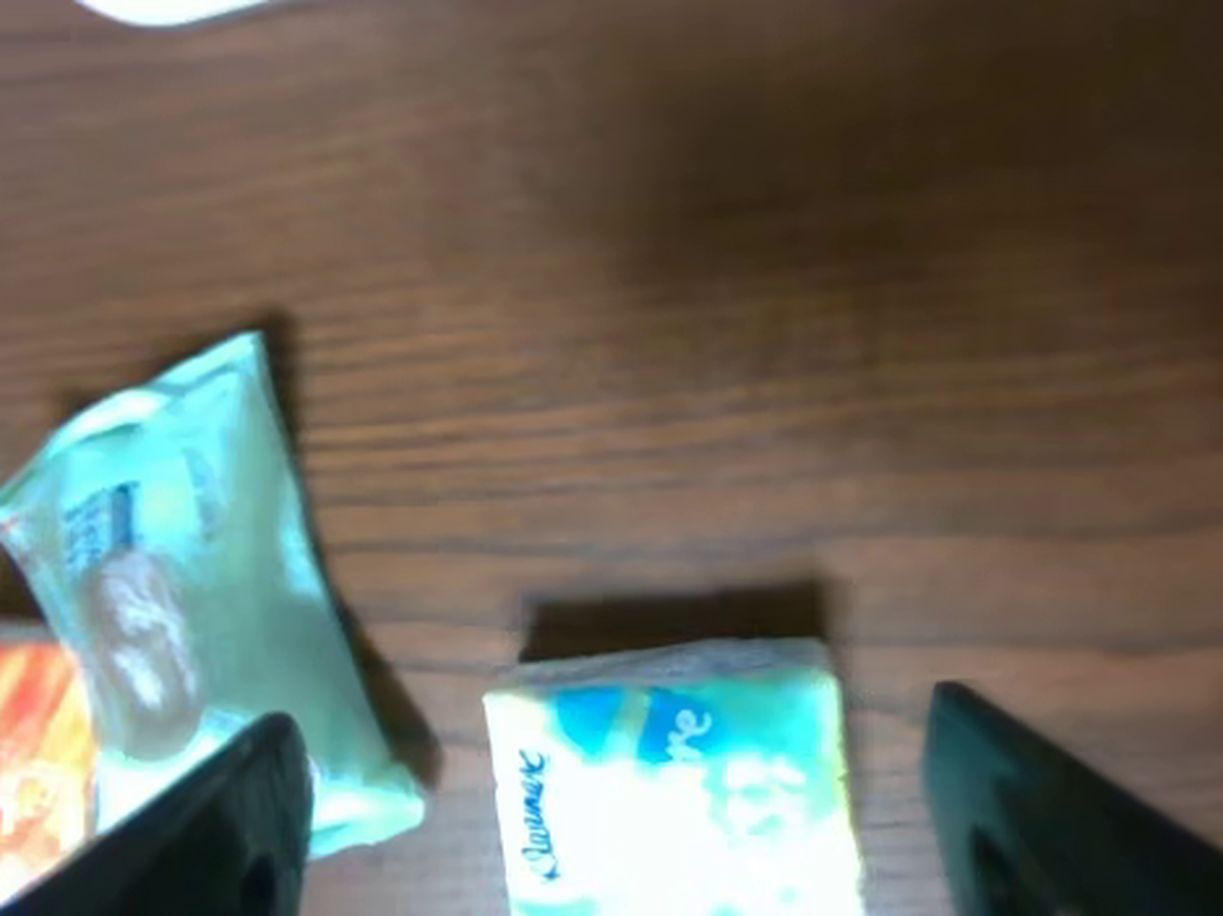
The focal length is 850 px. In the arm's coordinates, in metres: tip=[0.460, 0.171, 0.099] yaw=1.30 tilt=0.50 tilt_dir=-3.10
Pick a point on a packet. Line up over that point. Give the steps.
Packet: pixel (668, 752)
Spot straight below the gripper: (666, 640)
Error right in the picture ≈ 0.003 m
Error up in the picture ≈ -0.018 m
Picture right, in the arm's axes = (cos(yaw), sin(yaw)) = (cos(1.30), sin(1.30)) = (0.267, 0.964)
Picture up, in the arm's axes = (-sin(yaw), cos(yaw)) = (-0.964, 0.267)
Move = error right × picture right + error up × picture up = 0.003 × (0.267, 0.964) + (-0.018) × (-0.964, 0.267) = (0.018, -0.002) m
Goal = tip + move = (0.460, 0.171) + (0.018, -0.002) = (0.478, 0.169) m
Length of the move = √(0.018² + (-0.002)²) = 0.018 m
Already lined up (within 0.02 m)? 0.018 < 0.02, so yes
